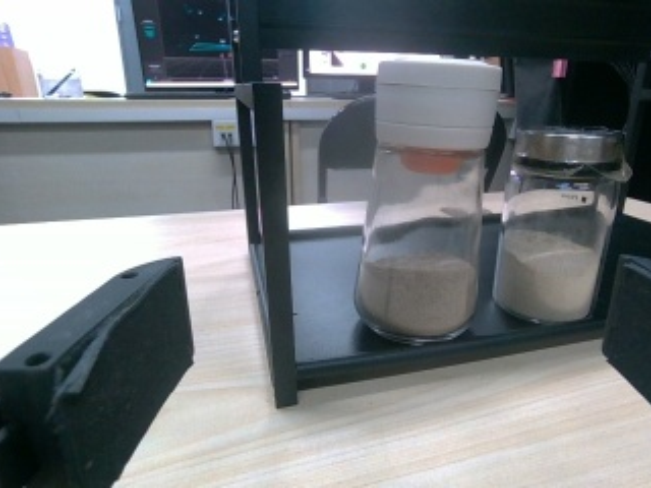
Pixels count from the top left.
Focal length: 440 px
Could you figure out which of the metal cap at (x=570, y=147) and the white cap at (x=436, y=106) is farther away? The metal cap.
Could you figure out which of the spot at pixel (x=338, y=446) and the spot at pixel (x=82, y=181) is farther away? The spot at pixel (x=82, y=181).
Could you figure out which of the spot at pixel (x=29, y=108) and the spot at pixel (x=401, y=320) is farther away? The spot at pixel (x=29, y=108).
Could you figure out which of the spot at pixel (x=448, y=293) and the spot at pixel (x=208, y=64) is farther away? The spot at pixel (x=208, y=64).
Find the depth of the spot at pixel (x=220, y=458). 0.194 metres.
